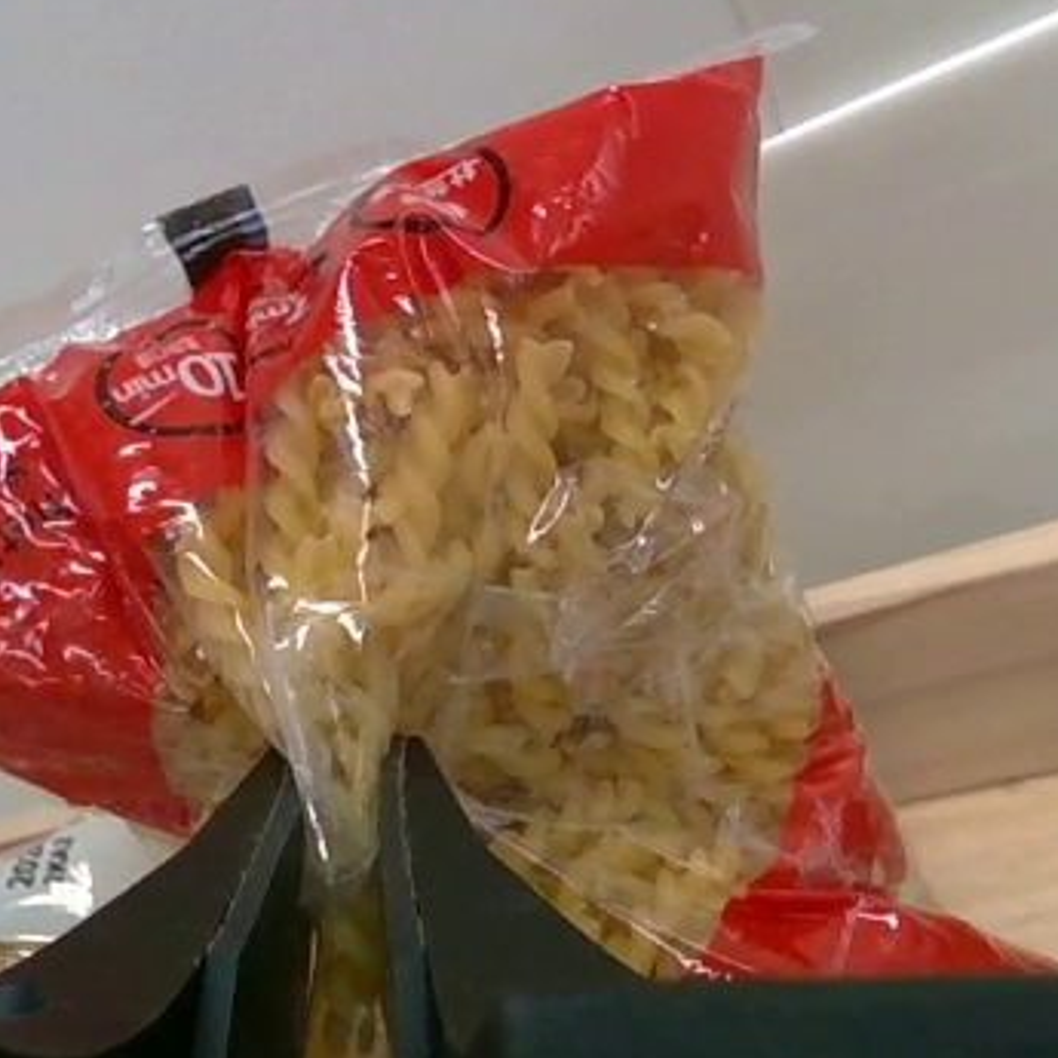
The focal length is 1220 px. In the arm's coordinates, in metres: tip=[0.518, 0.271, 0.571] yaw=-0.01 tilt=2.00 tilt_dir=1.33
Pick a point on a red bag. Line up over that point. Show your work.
Red bag: pixel (479, 541)
Going straight down, the gripper lands at: (350, 766)
Error right in the picture ≈ 0.027 m
Error up in the picture ≈ 0.000 m
Picture right, in the arm's axes = (cos(yaw), sin(yaw)) = (cos(-0.01), sin(-0.01)) = (1.000, -0.010)
Picture up, in the arm's axes = (-sin(yaw), cos(yaw)) = (0.010, 1.000)
Move = error right · picture right + error up · picture up = 0.027 · (1.000, -0.010) + 0.000 · (0.010, 1.000) = (0.027, 0.000) m
Goal = tip + move = (0.518, 0.271) + (0.027, 0.000) = (0.545, 0.271) m
Length of the move = √(0.027² + 0.000²) = 0.027 m
Already lined up (within 0.02 m)? 0.027 ≥ 0.02, so no
